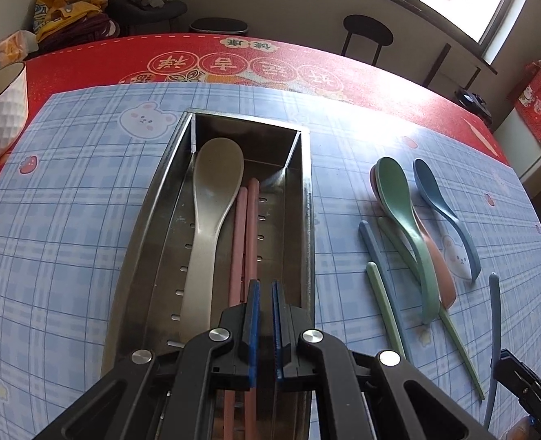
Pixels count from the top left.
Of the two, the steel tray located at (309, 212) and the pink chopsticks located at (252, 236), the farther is the pink chopsticks.
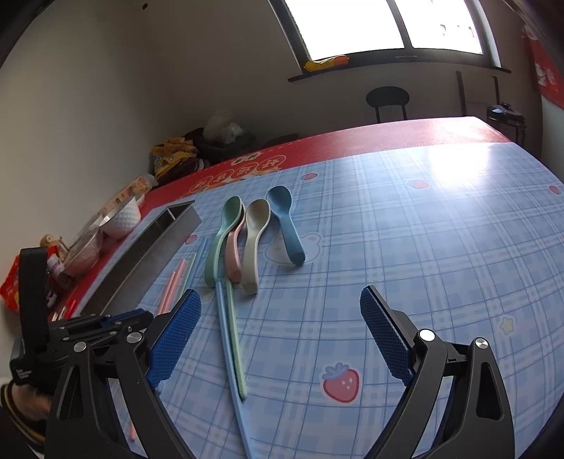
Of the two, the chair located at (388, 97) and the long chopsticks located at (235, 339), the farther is the chair.
